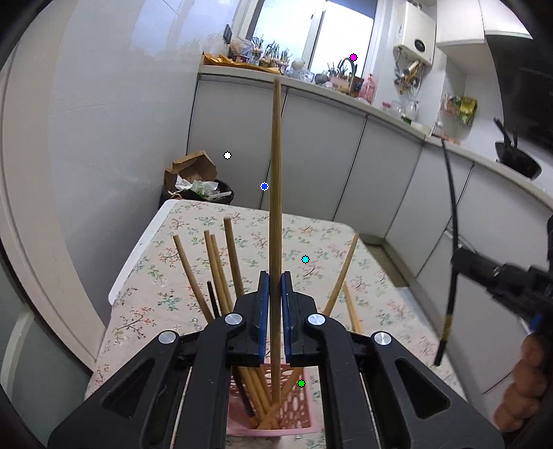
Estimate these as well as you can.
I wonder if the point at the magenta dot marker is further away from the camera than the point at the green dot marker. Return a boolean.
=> True
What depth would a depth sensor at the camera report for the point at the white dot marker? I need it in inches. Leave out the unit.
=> 36.6
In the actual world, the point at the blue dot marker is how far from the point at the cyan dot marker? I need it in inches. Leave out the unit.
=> 24.1
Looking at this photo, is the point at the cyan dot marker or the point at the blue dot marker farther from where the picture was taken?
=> point at the blue dot marker
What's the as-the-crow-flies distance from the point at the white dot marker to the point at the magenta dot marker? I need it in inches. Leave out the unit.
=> 53.9
